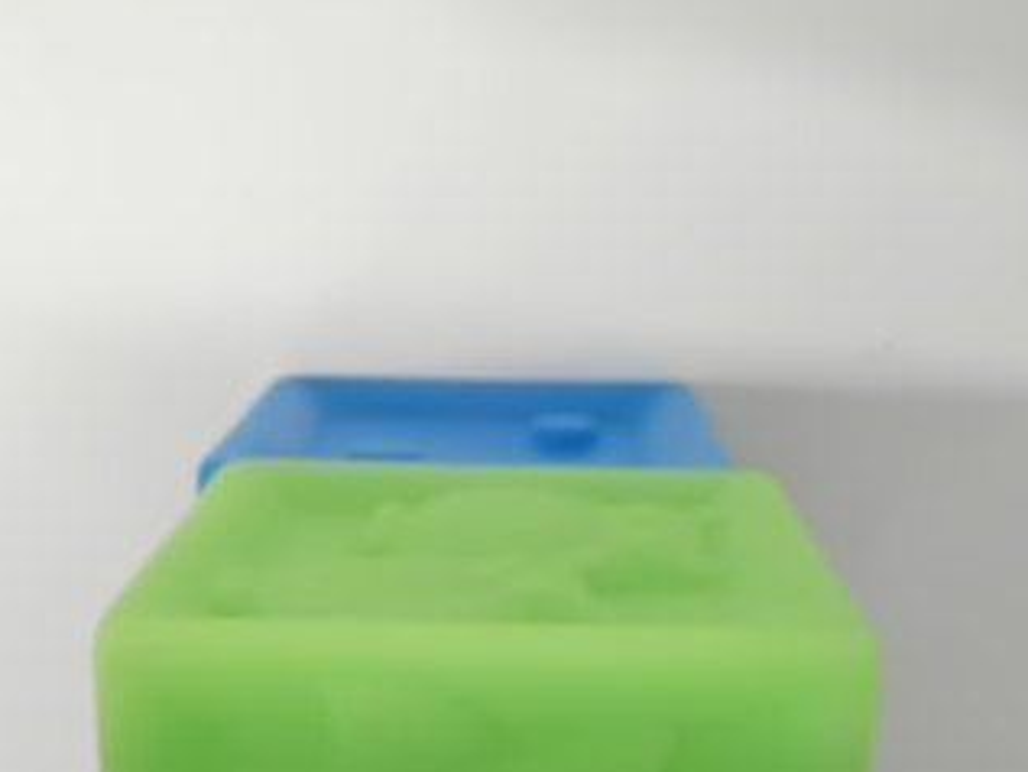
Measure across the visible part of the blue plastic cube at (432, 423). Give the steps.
Physical span ≈ 5.7 cm
Endpoints: (233, 431), (706, 414)
Span in the image = √((706 - 233)² + (431 - 414)²) = 473 px
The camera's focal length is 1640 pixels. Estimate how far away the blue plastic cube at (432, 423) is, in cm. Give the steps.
Distance = focal length × physical span / span in the image = 1640 × 5.7 / 473 = 19.8 cm
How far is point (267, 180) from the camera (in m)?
0.206
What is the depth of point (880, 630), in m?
0.223
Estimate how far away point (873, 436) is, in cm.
21.5
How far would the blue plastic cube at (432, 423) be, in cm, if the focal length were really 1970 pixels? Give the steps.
Distance = focal length × physical span / span in the image = 1970 × 5.7 / 473 = 23.7 cm
